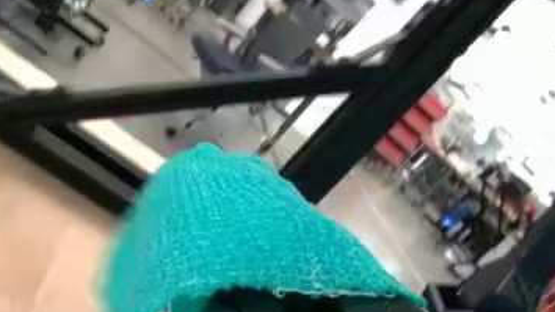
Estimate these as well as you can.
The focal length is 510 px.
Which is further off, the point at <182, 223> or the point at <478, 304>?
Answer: point at <478, 304>
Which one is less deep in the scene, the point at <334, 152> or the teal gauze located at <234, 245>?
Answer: teal gauze located at <234, 245>
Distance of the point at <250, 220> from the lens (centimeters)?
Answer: 9.6
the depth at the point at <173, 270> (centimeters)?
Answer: 8.7
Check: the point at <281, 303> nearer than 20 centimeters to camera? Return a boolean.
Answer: true
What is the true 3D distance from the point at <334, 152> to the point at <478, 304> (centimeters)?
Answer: 23.1
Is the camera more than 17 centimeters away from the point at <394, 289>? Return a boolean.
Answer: false
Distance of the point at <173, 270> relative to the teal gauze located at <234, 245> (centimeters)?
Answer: 1.2
